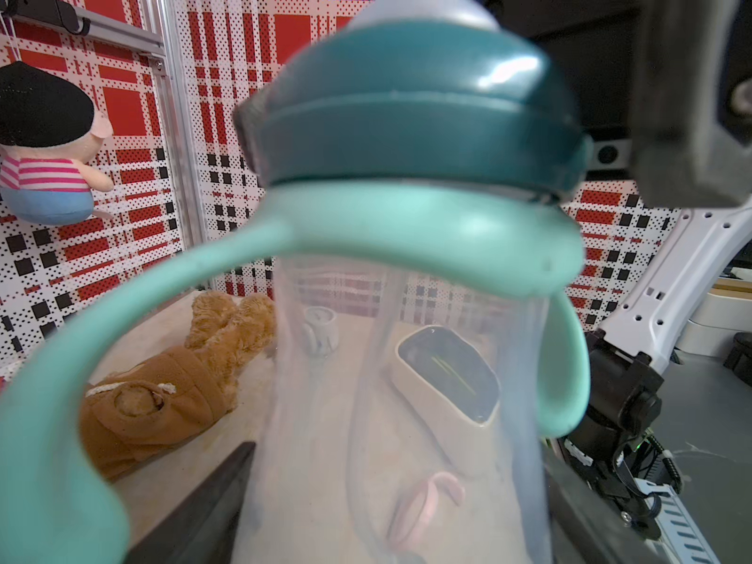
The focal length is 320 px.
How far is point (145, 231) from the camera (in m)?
0.64
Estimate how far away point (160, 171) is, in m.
0.65
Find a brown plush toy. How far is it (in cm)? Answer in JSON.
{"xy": [156, 404], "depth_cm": 30.0}
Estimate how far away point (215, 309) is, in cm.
47.0
